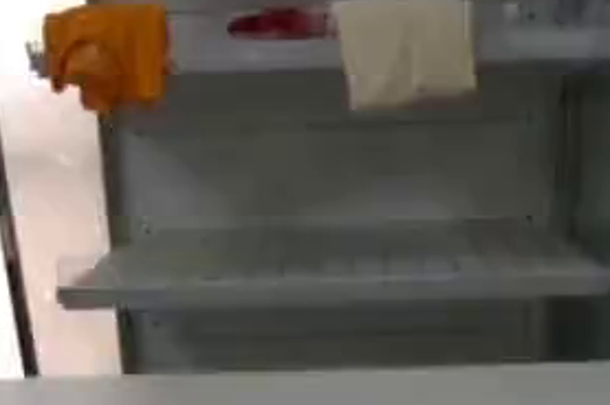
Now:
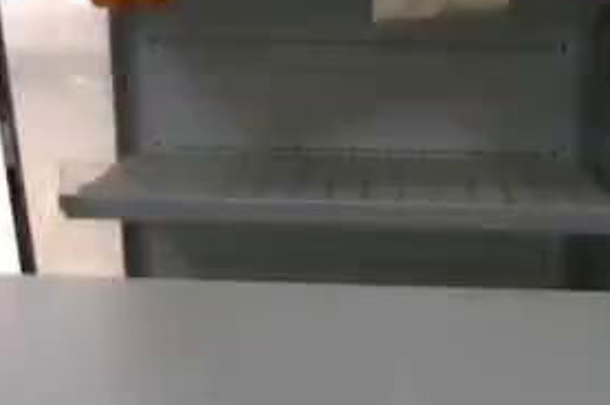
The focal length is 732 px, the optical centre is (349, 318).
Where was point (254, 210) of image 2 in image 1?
[246, 292]
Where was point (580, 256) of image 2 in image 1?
[560, 317]
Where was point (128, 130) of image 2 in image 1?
[121, 221]
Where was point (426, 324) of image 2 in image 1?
[417, 402]
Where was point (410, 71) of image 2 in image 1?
[387, 150]
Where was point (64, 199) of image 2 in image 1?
[61, 291]
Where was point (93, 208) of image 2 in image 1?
[89, 298]
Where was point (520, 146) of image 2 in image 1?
[497, 213]
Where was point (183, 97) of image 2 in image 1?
[172, 186]
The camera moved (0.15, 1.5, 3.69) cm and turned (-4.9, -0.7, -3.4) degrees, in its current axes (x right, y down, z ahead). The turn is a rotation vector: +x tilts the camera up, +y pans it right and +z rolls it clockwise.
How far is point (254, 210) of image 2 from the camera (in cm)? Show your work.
Match in image 1: (246, 292)
Lens distortion: small
With the camera's turn undone = (246, 292) rotated by (4.9, 0.7, 3.4) degrees = (258, 223)
Parallax in y = 223 − 210 = 13 px
Pixels from centre = 223 − 318 = -95 px
Depth = (focal length × move down − pixels from centre × move ahead) ÷ parallax = (732 × 1.5 − (-95) × 3.69) ÷ 13 = (1098 − (-350.55)) ÷ 13 = 1448.55 ÷ 13 = 111.4 cm
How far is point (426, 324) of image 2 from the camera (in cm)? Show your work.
Match in image 1: (417, 402)
Lens distortion: small
With the camera's turn undone = (417, 402) rotated by (4.9, 0.7, 3.4) degrees = (422, 343)
Parallax in y = 343 − 324 = 19 px
Pixels from centre = 343 − 318 = 25 px
Depth = (focal length × move down − pixels from centre × move ahead) ÷ parallax = (732 × 1.5 − 25 × 3.69) ÷ 19 = (1098 − 92.25) ÷ 19 = 1005.75 ÷ 19 = 52.9 cm
